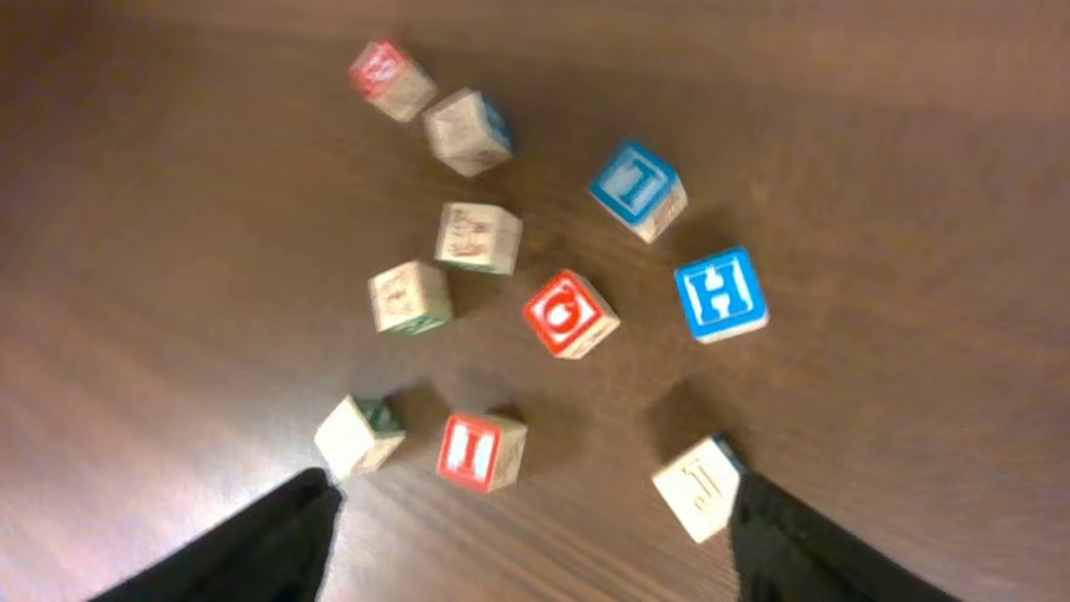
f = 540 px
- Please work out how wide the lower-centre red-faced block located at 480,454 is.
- It's about 39 millimetres across.
